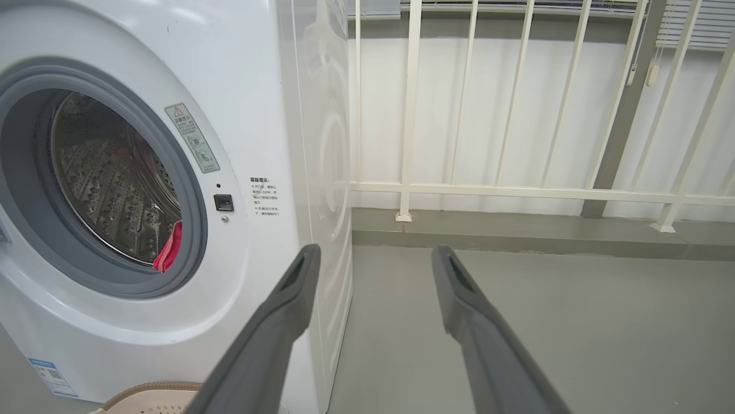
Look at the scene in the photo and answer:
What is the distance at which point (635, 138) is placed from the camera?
4.054 ft

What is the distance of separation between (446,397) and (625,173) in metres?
1.411

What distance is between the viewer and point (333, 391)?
24.61 inches

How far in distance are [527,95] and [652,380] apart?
3.686 ft

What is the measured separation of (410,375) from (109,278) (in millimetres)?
627

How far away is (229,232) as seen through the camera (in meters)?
0.377

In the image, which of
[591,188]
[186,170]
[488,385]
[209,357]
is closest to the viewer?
[488,385]

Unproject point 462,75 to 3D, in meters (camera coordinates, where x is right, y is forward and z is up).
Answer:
(0.417, 1.213, 0.677)

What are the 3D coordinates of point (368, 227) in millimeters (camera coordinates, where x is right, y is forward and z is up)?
(7, 1253, 14)

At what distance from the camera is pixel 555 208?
140.9cm

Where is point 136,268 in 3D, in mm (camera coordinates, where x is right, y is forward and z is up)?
(-410, 495, -67)

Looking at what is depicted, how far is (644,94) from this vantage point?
3.815 ft

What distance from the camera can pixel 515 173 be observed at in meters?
1.352

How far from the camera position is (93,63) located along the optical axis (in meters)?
0.302

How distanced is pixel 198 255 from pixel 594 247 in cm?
140.6

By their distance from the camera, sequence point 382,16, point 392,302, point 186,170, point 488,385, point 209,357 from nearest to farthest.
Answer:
point 488,385 → point 186,170 → point 209,357 → point 392,302 → point 382,16

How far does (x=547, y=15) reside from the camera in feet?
3.433

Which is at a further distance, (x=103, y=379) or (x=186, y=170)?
(x=103, y=379)

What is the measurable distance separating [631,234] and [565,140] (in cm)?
50.5

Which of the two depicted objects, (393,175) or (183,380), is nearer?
(183,380)

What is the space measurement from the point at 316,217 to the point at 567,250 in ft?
3.894

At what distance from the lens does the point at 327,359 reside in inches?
21.86

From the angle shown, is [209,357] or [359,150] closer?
[209,357]
